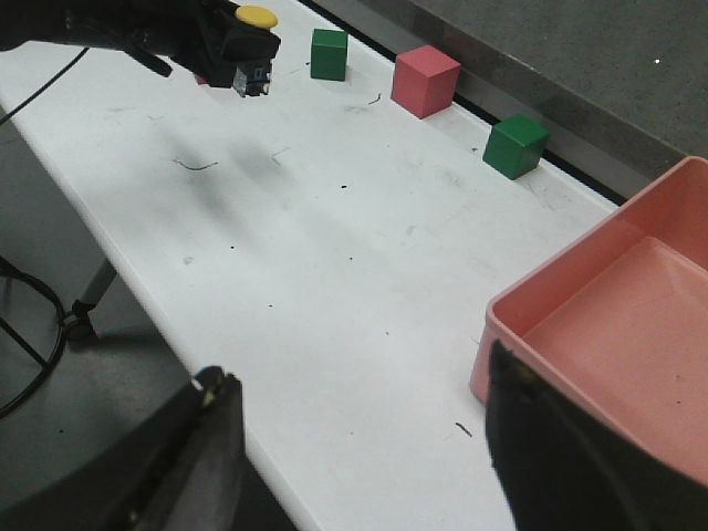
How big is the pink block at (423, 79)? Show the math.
Physical size ≈ 9.1 cm
Opposite edges: (415, 115), (432, 46)
Apparent size = sqrt((432 - 415)^2 + (115 - 46)^2) = 71 px
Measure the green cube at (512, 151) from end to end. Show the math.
Physical size ≈ 7.0 cm
Opposite edges: (503, 173), (527, 117)
Apparent size = sqrt((527 - 503)^2 + (173 - 117)^2) = 61 px
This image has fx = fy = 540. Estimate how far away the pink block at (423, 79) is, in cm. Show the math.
Distance from the camera = focal length * physical size / apparent size = 540 * 9.1 / 71 = 69.2 cm
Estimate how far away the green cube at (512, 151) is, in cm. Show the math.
Distance from the camera = focal length * physical size / apparent size = 540 * 7.0 / 61 = 62.0 cm
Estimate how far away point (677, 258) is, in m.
0.56
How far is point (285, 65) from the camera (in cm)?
77.2
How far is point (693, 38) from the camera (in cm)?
72.3
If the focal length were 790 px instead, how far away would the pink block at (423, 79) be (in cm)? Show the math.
Distance from the camera = focal length * physical size / apparent size = 790 * 9.1 / 71 = 101.3 cm
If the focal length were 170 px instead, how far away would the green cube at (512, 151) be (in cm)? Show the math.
Distance from the camera = focal length * physical size / apparent size = 170 * 7.0 / 61 = 19.5 cm
